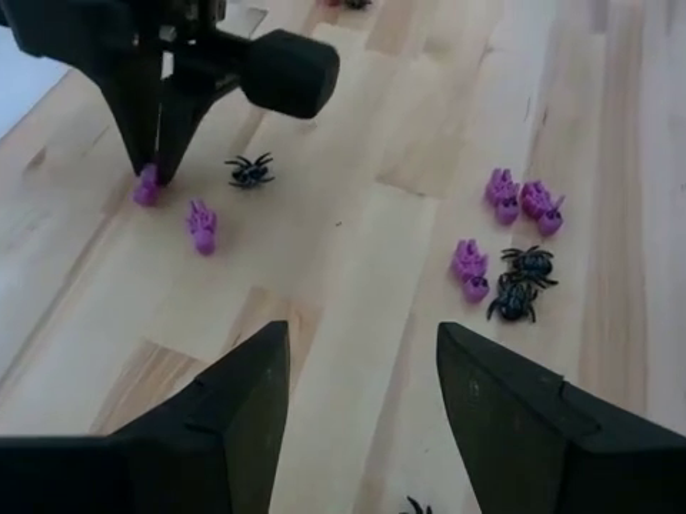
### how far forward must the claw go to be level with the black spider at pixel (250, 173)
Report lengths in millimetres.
199

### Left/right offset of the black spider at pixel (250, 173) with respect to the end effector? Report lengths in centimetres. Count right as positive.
-5.7

